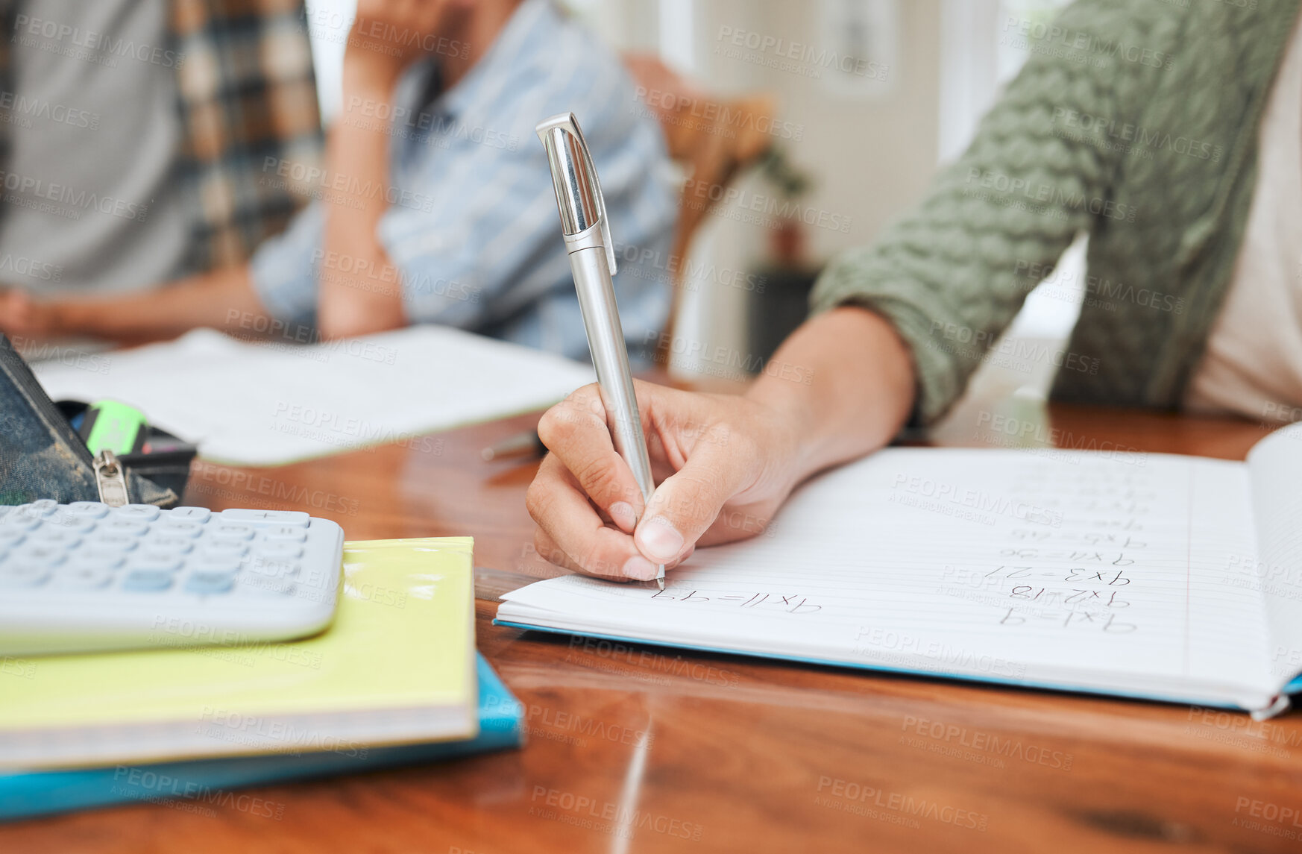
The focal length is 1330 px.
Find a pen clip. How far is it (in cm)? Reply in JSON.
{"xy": [576, 181], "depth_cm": 37.3}
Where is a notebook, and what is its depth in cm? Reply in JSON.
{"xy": [321, 391], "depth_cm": 67.4}
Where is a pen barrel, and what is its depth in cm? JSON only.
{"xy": [611, 361], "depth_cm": 38.3}
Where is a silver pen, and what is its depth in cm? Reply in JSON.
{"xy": [596, 289], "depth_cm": 37.7}
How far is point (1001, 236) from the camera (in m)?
0.590
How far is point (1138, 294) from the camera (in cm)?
65.7
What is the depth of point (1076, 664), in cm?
32.2
